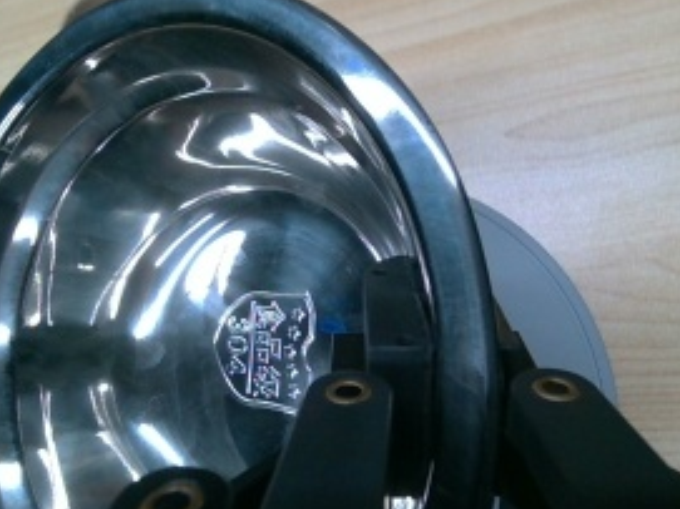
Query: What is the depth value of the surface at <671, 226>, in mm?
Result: 165 millimeters.
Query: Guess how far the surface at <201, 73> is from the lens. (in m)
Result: 0.131 meters.
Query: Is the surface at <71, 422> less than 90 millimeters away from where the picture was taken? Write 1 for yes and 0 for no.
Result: 0
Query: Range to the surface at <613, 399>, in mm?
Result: 155 millimeters.
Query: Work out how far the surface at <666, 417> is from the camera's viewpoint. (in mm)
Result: 151 millimeters.
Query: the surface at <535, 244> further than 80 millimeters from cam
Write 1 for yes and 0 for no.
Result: 1
